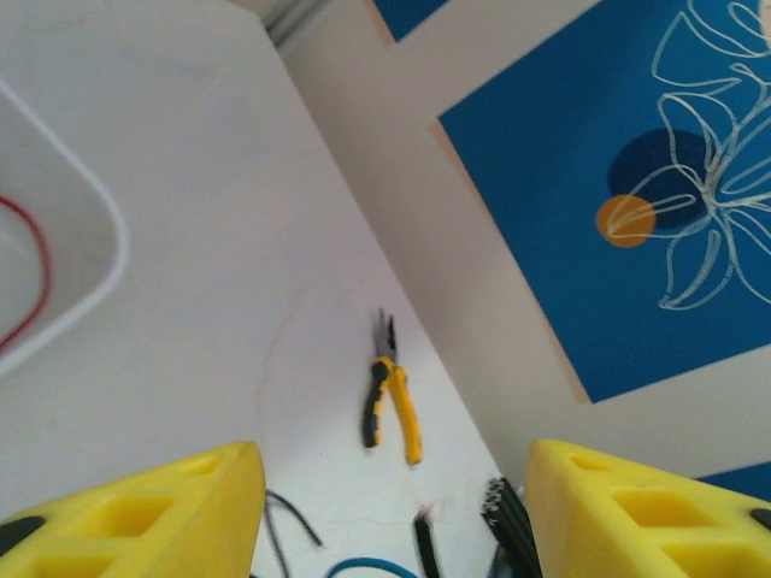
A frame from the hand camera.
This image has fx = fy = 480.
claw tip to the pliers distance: 367 mm
